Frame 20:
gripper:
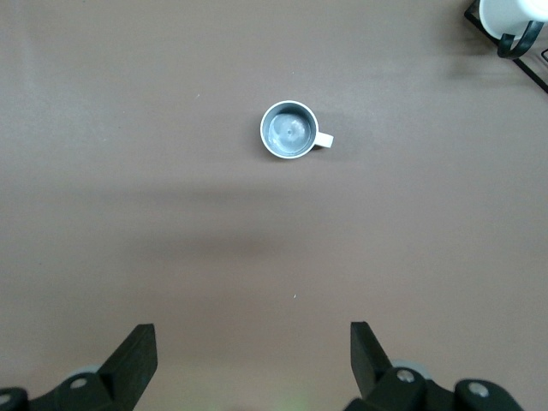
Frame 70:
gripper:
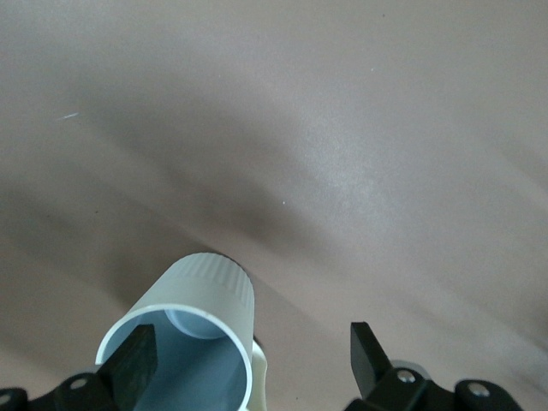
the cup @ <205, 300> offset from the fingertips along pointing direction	2.0 cm.
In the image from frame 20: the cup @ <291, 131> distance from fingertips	43.5 cm.
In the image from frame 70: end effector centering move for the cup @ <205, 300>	2.8 cm left; 0.6 cm up.
